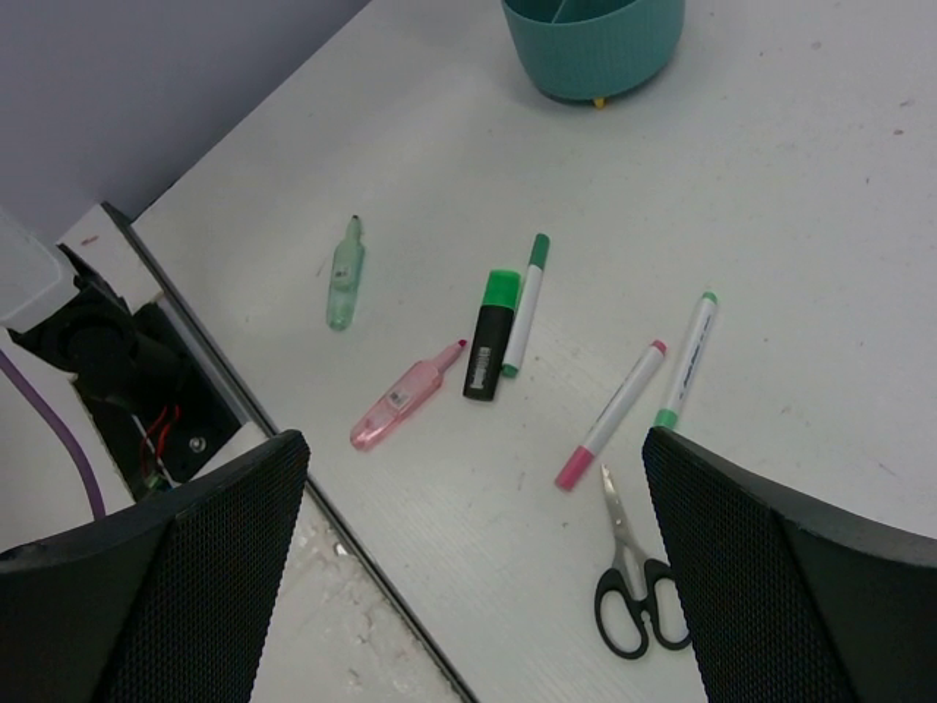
Prompt: what is distance of the green marker at (x=542, y=242) to the camera
1: 467 millimetres
2: 925 millimetres
Response: 1: 467 millimetres

Prompt: Give me the side offset to the pink marker at (x=420, y=381), measured from the fingertips.
1: left by 44 millimetres
2: right by 44 millimetres
Response: 1: left by 44 millimetres

Prompt: Measured only along the gripper's pointing direction, how far away from the fingertips is the pink marker at (x=420, y=381)?
1: 276 millimetres
2: 190 millimetres
Response: 2: 190 millimetres

Prompt: Can you see if the green marker at (x=542, y=242) is left of the fingertips?
1: Yes
2: No
Response: 2: No

